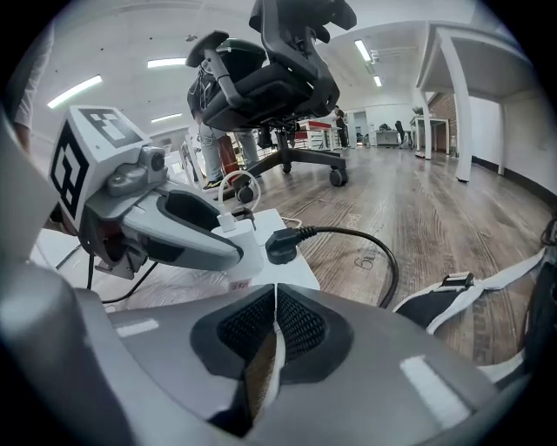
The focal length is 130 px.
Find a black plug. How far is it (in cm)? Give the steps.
Position in the image: (281, 245)
Endpoints: (270, 261), (298, 228)
Span in the image = √((298 - 270)² + (261 - 228)²) = 43 px
Real span ≈ 4.9 cm
Distance = focal length × real span / span in the image = 130 × 4.9 / 43 = 14.8 cm
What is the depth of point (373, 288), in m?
0.11
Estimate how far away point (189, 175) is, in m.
1.95
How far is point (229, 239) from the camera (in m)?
0.12
